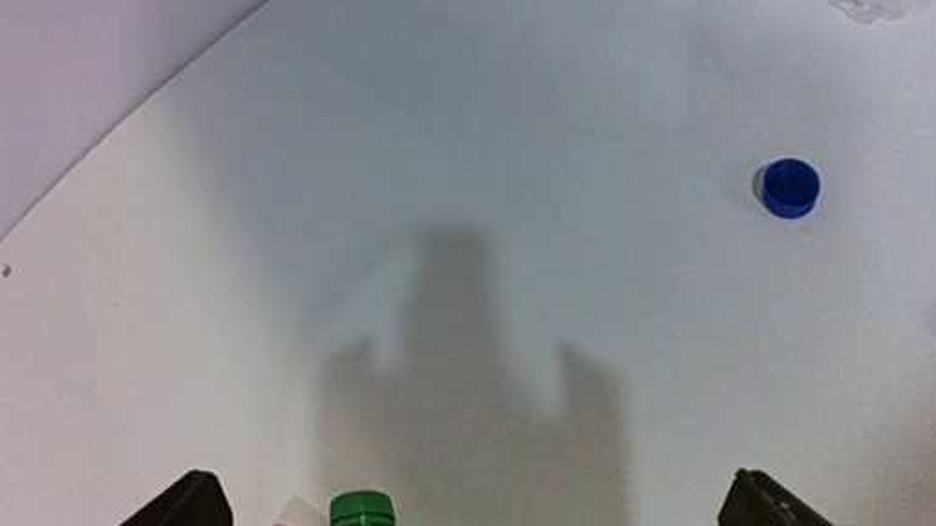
Please indicate whether the blue cap @ (792,185) is to the left or right of the robot's gripper in the image.

Right

Suppose the gripper extends 20 in forward. Do the fingertips end up short of the point level with the blue cap @ (792,185)? Write 1 for yes and 0 for no.

0

